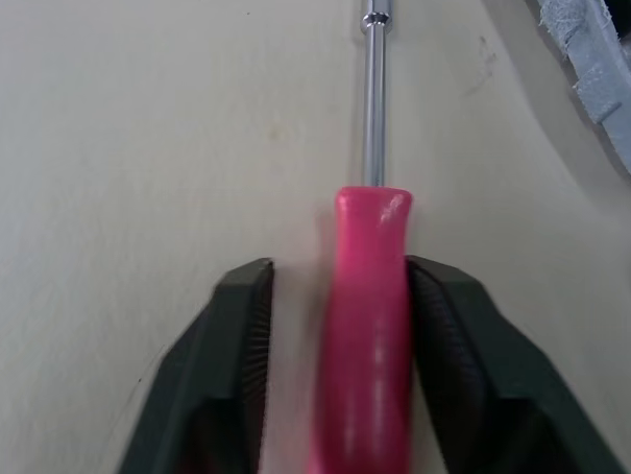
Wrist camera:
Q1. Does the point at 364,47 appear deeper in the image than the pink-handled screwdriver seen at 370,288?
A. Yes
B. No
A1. A

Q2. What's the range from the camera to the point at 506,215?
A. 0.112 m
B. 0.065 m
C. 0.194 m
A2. A

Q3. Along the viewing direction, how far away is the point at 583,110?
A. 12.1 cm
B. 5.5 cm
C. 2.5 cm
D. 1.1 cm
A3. A

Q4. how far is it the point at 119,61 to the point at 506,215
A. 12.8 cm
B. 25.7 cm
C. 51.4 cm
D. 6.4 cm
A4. A

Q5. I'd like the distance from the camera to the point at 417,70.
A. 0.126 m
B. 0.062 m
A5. A

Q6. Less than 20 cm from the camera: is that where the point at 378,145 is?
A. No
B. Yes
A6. B

